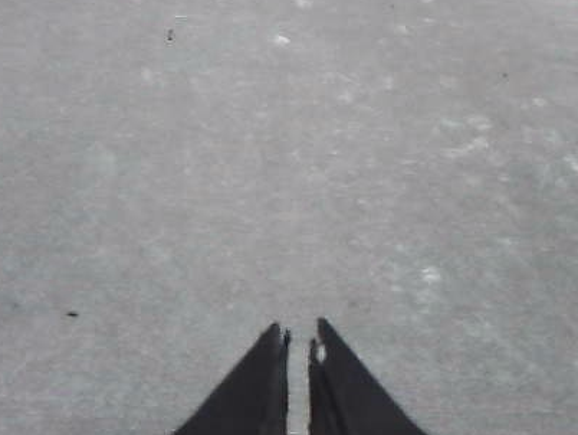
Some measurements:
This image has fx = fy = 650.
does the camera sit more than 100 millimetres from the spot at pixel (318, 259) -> Yes.
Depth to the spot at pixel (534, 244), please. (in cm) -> 32 centimetres.
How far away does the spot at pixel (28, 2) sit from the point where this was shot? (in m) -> 0.46 metres.
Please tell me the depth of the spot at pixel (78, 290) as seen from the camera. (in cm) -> 27 centimetres.
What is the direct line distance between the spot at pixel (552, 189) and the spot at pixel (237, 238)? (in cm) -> 18 centimetres.
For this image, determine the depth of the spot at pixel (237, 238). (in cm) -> 30 centimetres.
